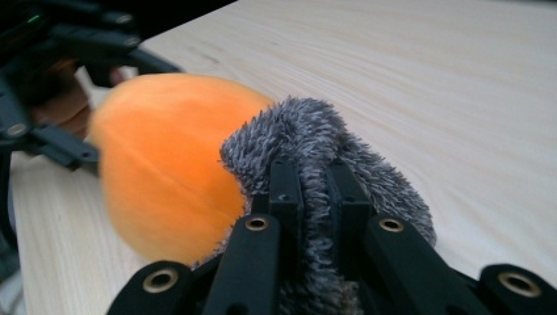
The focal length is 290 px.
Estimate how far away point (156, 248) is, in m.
0.12
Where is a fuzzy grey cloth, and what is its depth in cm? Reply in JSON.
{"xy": [298, 133], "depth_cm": 11.3}
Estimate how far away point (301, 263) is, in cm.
7.8
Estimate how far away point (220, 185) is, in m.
0.11
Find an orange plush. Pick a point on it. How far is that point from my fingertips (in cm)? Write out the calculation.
Where the fingertips would meet: at (300, 174), depth: about 11.2 cm
Orange plush: at (167, 117), depth: about 11.9 cm
Ahead = object depth - fingertip depth = 11.9 - 11.2 = 0.7 cm
Right of the fingertips: about -5.5 cm
Down from the fingertips: about -2.3 cm
Total distance = sqrt(ahead^2 + right^2 + down^2) = sqrt(0.7^2 + (-5.5)^2 + (-2.3)^2) = 6.0 cm
